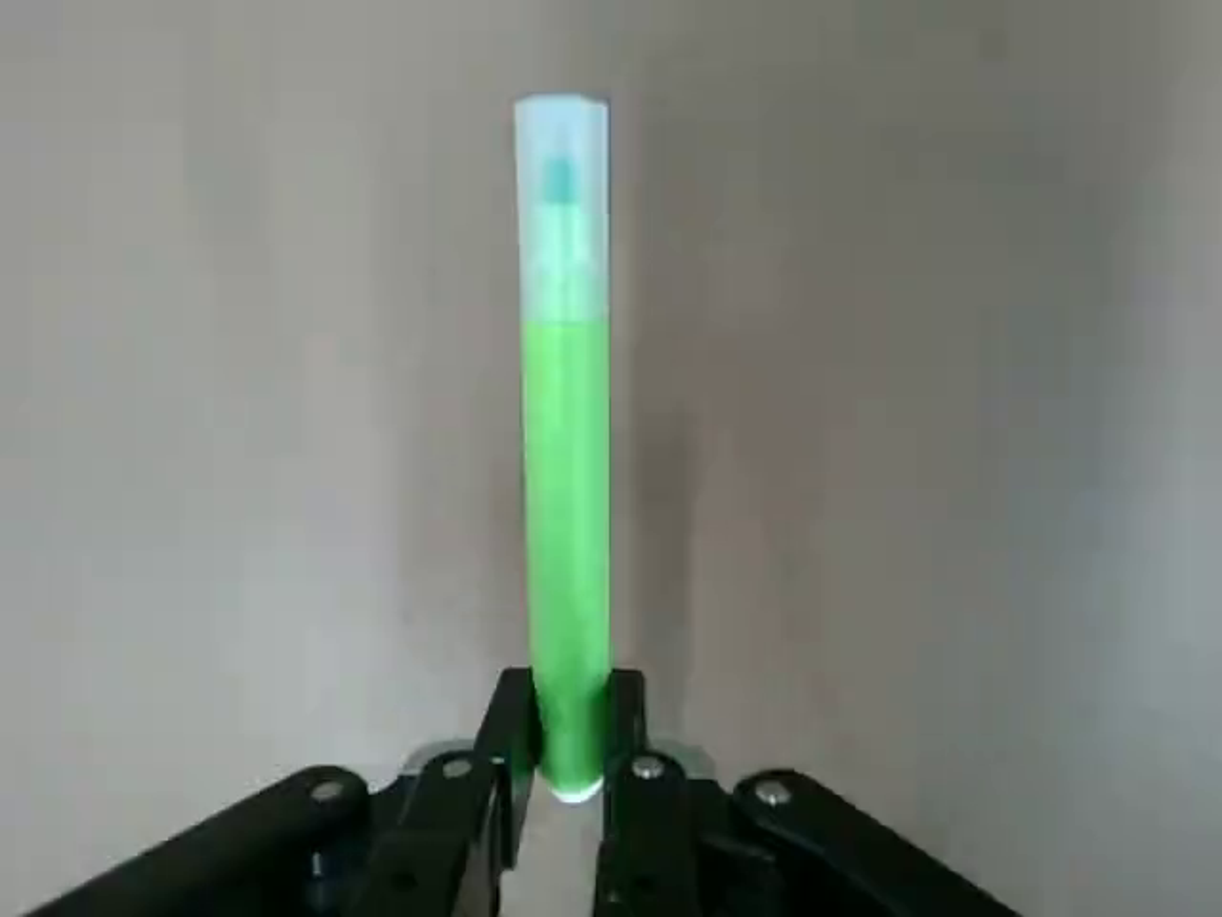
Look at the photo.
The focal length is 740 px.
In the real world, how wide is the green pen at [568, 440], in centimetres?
1.5 centimetres.
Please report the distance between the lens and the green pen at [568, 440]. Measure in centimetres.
12.7 centimetres.
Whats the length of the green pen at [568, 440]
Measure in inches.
5.0 inches.
